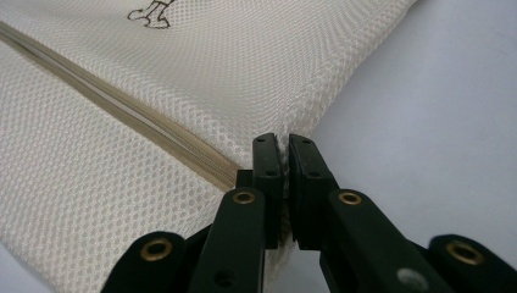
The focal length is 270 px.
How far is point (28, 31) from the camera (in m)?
0.181
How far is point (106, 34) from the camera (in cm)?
18.8
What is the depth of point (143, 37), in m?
0.194
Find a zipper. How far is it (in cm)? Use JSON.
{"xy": [194, 153], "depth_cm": 12.0}
